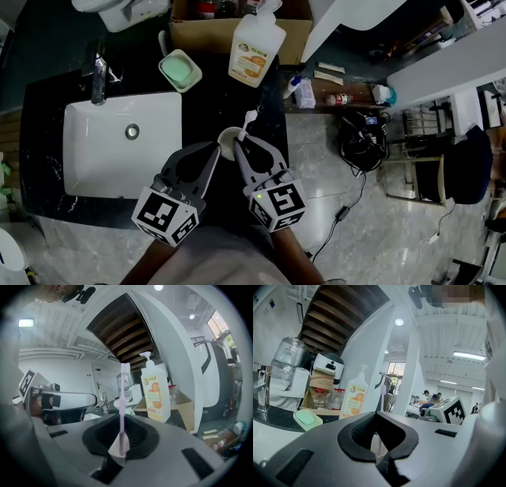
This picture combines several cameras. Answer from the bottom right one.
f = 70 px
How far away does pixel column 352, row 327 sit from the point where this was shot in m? 1.15
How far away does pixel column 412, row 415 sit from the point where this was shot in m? 1.40
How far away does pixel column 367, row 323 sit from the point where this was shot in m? 1.26
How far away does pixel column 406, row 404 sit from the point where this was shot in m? 1.23
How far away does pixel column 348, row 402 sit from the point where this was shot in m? 0.28
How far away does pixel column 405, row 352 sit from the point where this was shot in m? 2.77
